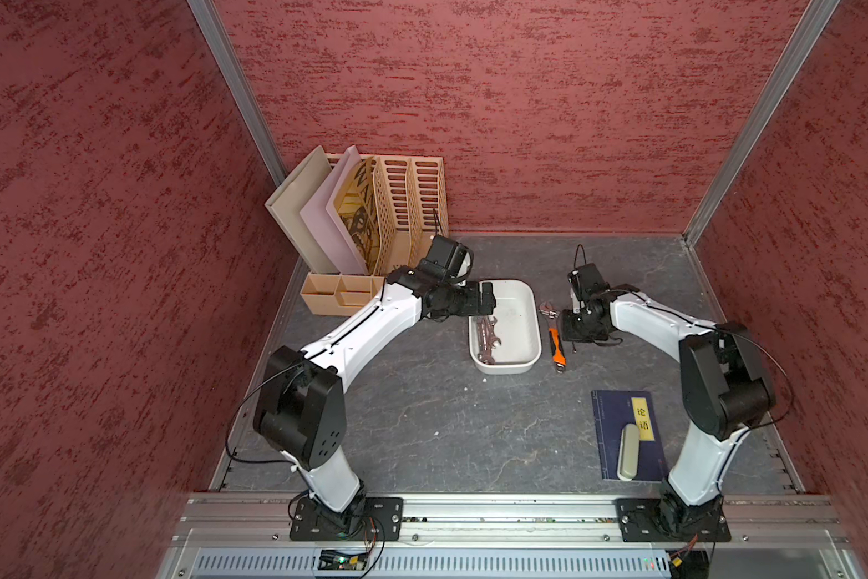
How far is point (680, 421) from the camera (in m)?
0.881
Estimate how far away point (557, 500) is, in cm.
79.0
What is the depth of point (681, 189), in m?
1.142
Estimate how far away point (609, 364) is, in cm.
96.5
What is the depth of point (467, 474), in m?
0.809
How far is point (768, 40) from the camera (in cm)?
84.0
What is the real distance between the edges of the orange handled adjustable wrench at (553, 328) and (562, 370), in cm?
10.6
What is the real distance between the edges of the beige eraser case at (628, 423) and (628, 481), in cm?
10.9
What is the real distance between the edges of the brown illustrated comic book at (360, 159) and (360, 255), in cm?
24.0
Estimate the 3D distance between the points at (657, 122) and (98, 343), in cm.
116.1
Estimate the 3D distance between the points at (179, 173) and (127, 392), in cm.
38.8
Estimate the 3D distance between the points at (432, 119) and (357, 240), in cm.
34.7
